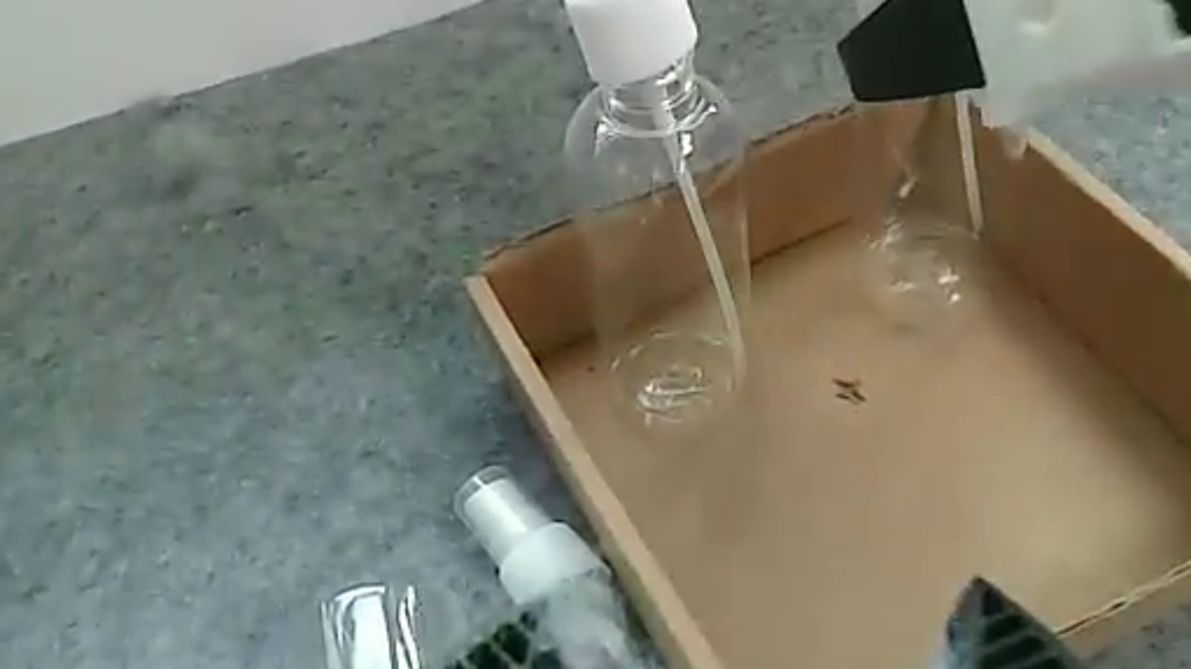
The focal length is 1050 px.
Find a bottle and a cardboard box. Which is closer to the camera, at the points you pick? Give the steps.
Bottle: at (656, 138), depth ≈ 22.0 cm
Cardboard box: at (1110, 441), depth ≈ 27.3 cm
Comparison: 22.0 < 27.3
Closer: bottle
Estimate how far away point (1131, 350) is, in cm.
27.8
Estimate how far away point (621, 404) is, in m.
0.30
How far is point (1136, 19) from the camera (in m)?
0.15
